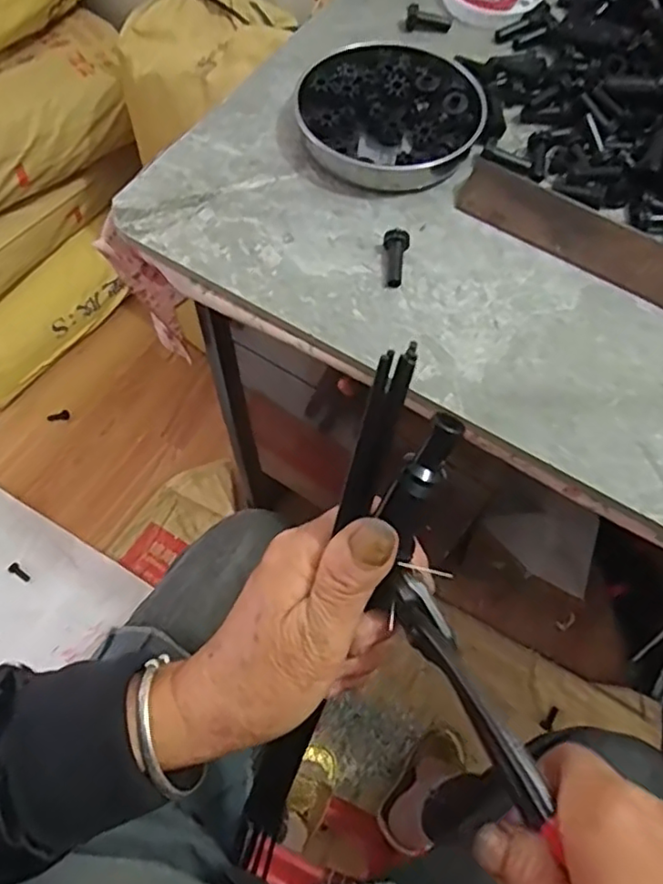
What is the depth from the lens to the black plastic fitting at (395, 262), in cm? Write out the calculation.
Edges: (398, 229), (388, 287)
Real span parallel to the image plane ≈ 4.0 cm
Apparent span = √((398 − 388)² + (287 − 229)²) = 59 px
Focal length ≈ 640 px
Distance from the camera = focal length × real span / apparent span = 640 × 4.0 / 59 = 43.4 cm
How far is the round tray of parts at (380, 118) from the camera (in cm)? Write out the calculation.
Edges: (295, 115), (488, 115)
Real span parallel to the image plane ≈ 14.6 cm
Apparent span = 488 − 295 = 193 px
Distance from the camera = focal length × real span / apparent span = 640 × 14.6 / 193 = 48.4 cm
